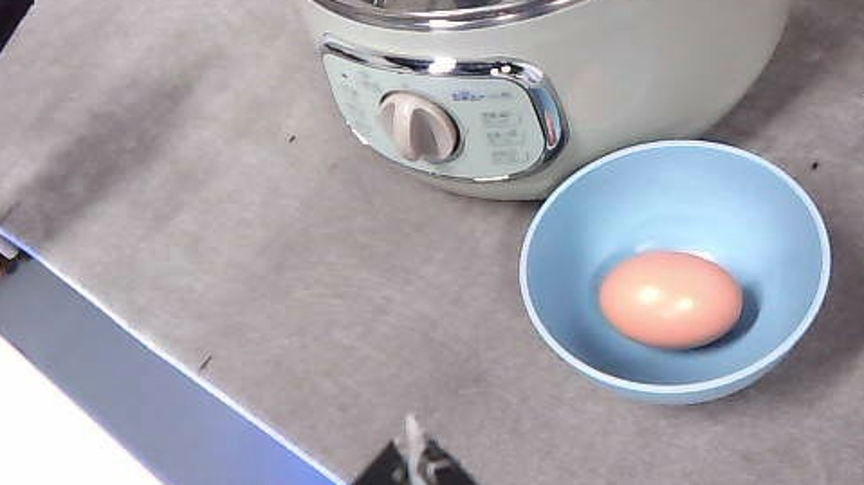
The egg at pixel column 670, row 300 is roughly 0.043 metres across.
Physically, the egg at pixel column 670, row 300 is about 0.061 metres in length.
Depth-wise, of the steamer at pixel column 545, row 24 and the plate at pixel column 581, row 233, the nearer is the steamer.
The egg at pixel column 670, row 300 appears at a camera distance of 0.345 metres.
